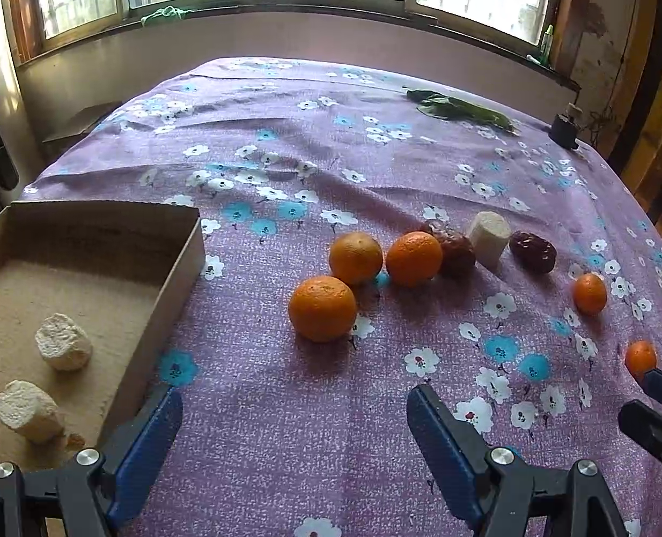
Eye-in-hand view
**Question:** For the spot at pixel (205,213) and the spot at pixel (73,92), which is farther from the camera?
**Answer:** the spot at pixel (73,92)

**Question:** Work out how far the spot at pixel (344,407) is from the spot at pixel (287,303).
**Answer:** 70 mm

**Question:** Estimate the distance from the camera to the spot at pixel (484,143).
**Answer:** 402 mm

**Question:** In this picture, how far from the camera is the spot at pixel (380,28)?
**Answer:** 981 mm

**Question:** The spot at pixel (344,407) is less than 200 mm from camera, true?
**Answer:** yes

